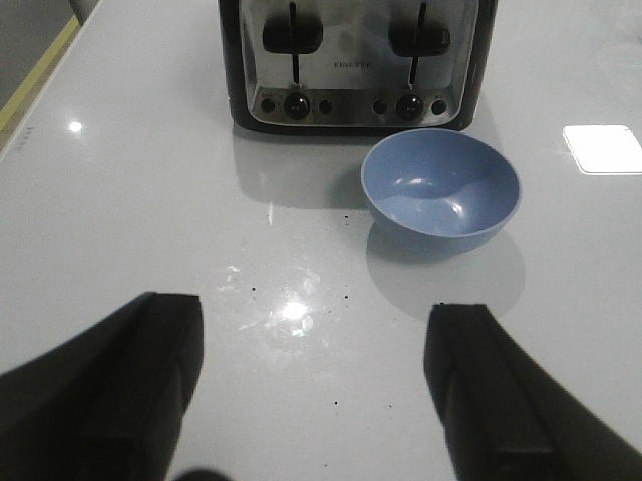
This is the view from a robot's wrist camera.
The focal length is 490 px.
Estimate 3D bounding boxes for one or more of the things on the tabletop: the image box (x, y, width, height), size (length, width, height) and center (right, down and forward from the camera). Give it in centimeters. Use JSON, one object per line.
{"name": "blue bowl", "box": [361, 129, 159, 127], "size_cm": [13.2, 12.9, 5.9], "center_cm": [10.3, -3.5, 43.9]}

